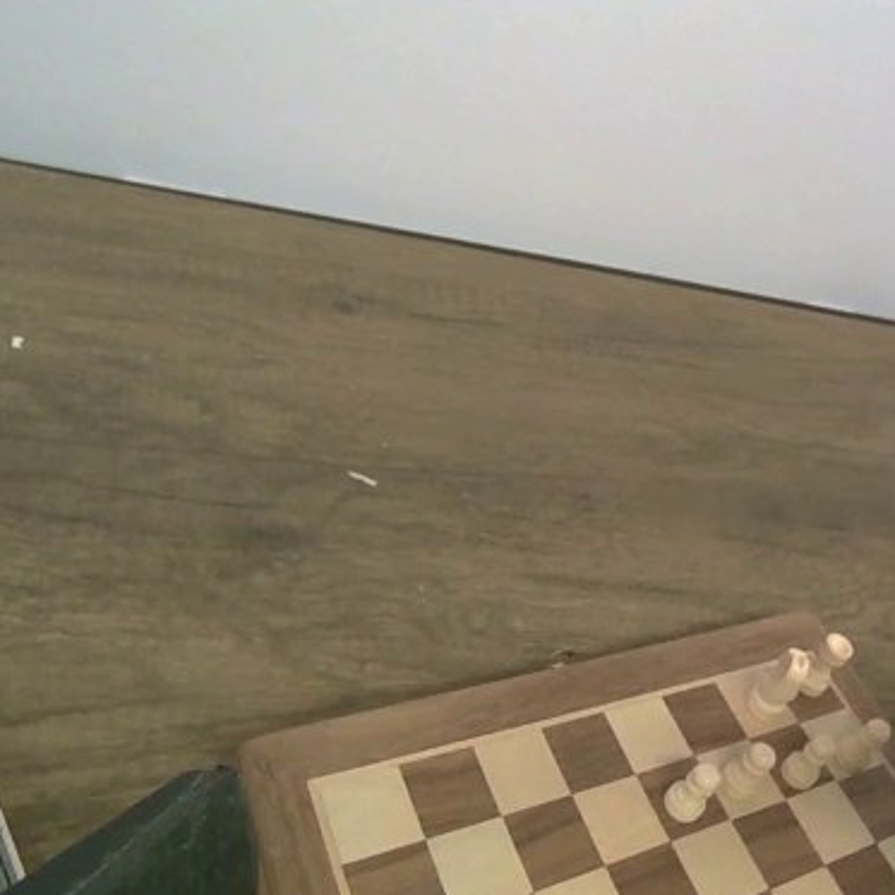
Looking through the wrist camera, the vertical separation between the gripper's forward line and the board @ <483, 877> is 195 mm down.
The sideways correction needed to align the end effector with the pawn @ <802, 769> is 94 mm right.
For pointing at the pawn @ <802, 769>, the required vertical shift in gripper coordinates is down.
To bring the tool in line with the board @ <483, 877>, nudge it left.
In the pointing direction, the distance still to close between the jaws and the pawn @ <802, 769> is 240 mm.
